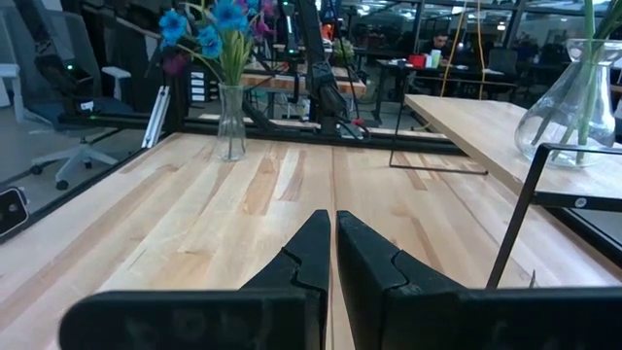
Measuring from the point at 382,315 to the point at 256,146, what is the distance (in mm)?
662

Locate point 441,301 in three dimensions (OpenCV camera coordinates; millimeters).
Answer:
(17, 16, 39)

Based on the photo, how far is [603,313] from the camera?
0.112 feet

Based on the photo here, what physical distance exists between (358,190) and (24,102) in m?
2.49

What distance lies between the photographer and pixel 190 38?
1.658ft

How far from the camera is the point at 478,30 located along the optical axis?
4276 millimetres

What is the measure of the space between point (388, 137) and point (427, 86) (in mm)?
4031

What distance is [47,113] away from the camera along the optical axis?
6.662 feet

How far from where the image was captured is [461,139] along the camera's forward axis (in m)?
0.35

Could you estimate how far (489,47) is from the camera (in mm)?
4347

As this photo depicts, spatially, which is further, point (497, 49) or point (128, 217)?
point (497, 49)

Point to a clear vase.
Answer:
(230, 122)

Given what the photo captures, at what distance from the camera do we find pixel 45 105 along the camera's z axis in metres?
2.06

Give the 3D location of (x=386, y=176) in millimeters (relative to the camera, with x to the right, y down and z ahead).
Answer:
(147, 8, 608)

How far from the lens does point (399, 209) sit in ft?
1.63

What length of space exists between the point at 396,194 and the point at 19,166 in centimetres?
293.5

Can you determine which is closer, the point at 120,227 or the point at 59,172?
the point at 120,227
